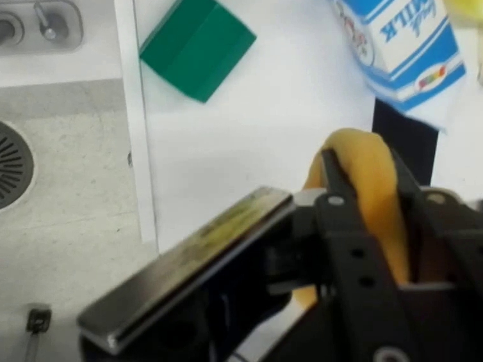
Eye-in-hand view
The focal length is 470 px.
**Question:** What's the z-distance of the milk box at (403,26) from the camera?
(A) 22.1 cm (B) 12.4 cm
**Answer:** (A)

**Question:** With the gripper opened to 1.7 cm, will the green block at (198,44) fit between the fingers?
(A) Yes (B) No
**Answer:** (B)

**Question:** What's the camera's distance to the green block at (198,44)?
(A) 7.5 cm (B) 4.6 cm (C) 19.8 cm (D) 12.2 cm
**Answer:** (C)

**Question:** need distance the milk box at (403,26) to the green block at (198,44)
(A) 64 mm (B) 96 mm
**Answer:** (B)

